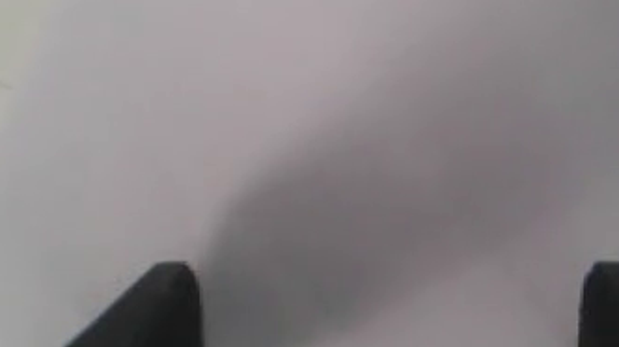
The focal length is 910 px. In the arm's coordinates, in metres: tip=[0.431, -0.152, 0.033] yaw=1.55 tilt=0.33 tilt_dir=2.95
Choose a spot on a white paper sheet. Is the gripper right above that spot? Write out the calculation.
White paper sheet: pixel (450, 10)
Spot straight below the gripper: (388, 317)
Offset right in the image ≈ 0.008 m
Offset up in the image ≈ 0.042 m
Image right, in the arm's axes = (cos(yaw), sin(yaw)) = (cos(1.55), sin(1.55)) = (0.021, 1.000)
Image up, in the arm's axes = (-sin(yaw), cos(yaw)) = (-1.000, 0.021)
Move = offset right × image right + offset up × image up = 0.008 × (0.021, 1.000) + 0.042 × (-1.000, 0.021) = (-0.042, 0.009) m
Target = tip + move = (0.431, -0.152) + (-0.042, 0.009) = (0.389, -0.143) m
Length of the move = √((-0.042)² + 0.009²) = 0.043 m
Lined up (within 0.02 m)? 0.043 ≥ 0.02, so no
